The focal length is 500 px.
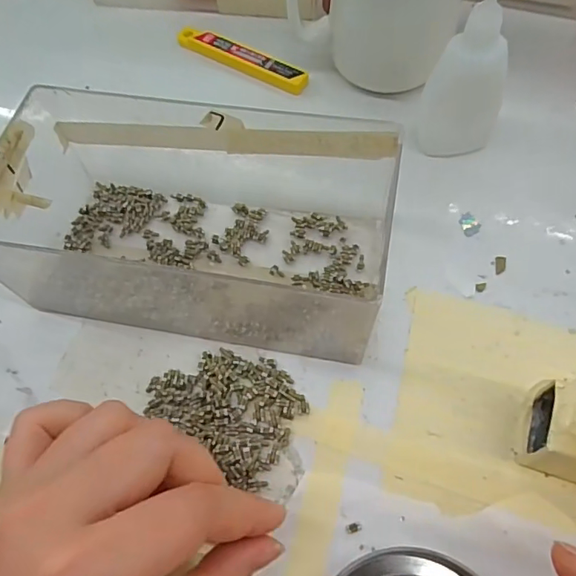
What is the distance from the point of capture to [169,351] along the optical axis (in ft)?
0.821

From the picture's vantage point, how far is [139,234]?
0.917 ft

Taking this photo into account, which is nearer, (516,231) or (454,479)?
(454,479)

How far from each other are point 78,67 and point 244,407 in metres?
0.278

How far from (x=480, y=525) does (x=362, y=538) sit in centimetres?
4.8

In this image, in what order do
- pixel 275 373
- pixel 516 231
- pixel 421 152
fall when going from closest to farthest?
pixel 275 373, pixel 516 231, pixel 421 152

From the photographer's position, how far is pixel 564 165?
11.45 inches

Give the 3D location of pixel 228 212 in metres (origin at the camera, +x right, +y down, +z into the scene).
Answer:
(-0.034, -0.043, 0.284)

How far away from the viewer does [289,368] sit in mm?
241

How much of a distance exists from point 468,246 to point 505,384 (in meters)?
0.077

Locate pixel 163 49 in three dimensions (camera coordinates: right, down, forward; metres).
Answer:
(-0.091, -0.174, 0.367)

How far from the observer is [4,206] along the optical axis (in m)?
0.232

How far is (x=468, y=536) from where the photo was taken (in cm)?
20.3

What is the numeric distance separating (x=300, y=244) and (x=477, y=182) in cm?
11.0

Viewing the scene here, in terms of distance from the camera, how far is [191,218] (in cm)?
28.1

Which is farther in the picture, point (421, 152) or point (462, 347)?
point (421, 152)

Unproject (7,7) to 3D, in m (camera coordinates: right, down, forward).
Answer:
(-0.229, -0.230, 0.411)

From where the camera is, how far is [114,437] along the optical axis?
166 millimetres

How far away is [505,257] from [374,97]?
133 millimetres

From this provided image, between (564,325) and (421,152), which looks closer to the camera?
(564,325)

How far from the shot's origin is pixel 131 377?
244 millimetres

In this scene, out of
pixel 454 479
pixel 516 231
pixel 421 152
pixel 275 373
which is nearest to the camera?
pixel 454 479

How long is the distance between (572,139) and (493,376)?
164 millimetres
